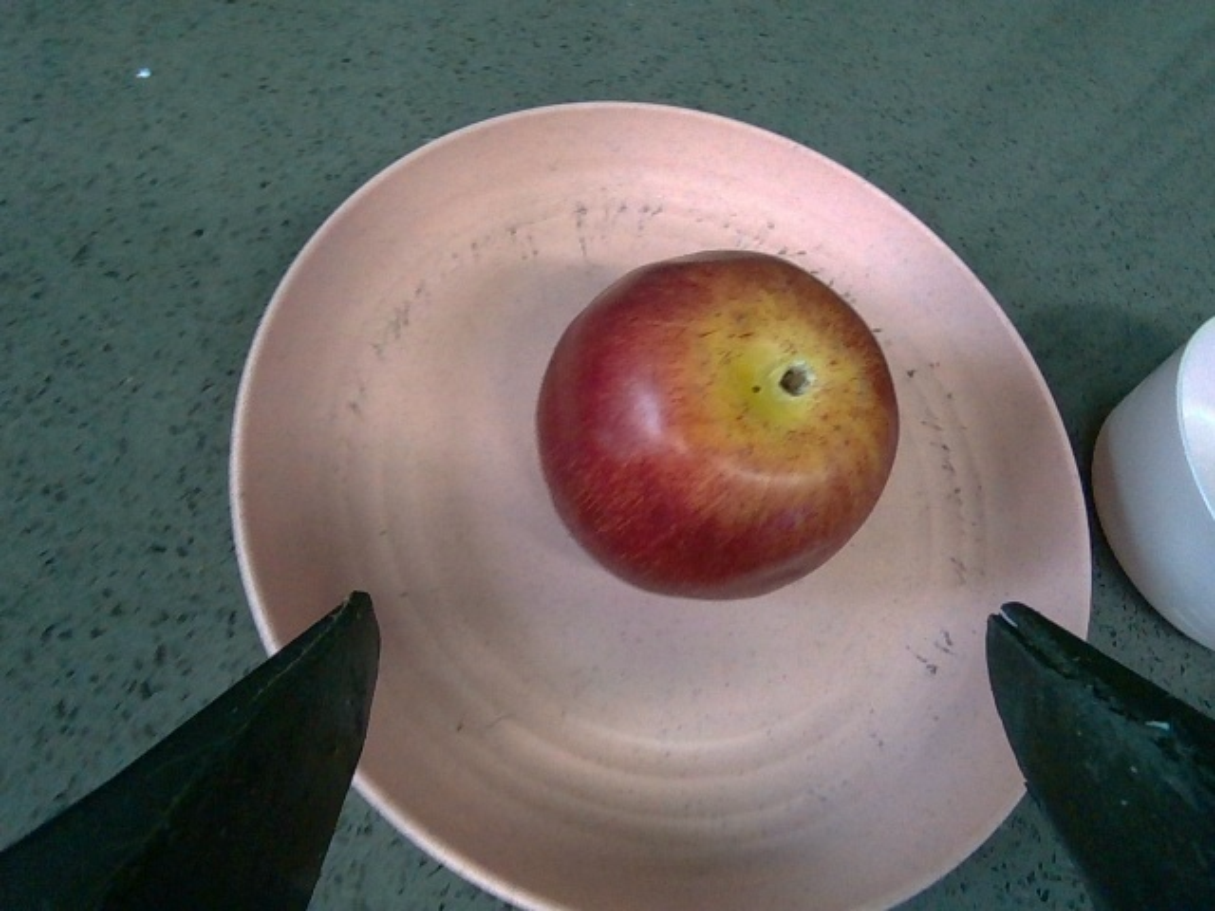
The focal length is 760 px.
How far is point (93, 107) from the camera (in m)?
0.22
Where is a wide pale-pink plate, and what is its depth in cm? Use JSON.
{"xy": [420, 494], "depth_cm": 19.1}
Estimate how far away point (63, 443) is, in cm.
17.9
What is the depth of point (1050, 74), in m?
0.34
